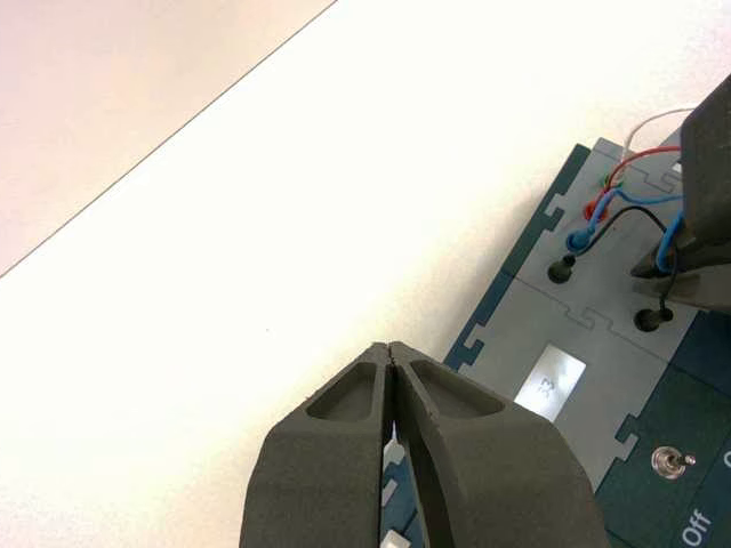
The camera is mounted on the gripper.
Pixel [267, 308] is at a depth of 436 millimetres.
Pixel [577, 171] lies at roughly 326 millimetres from the camera.
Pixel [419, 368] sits 116 millimetres from the camera.
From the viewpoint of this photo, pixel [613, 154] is 325 millimetres away.
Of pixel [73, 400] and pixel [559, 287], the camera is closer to pixel [559, 287].
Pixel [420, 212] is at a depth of 433 millimetres.
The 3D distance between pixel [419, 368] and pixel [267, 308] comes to 335 millimetres.
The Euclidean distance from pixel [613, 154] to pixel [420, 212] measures 159 millimetres.
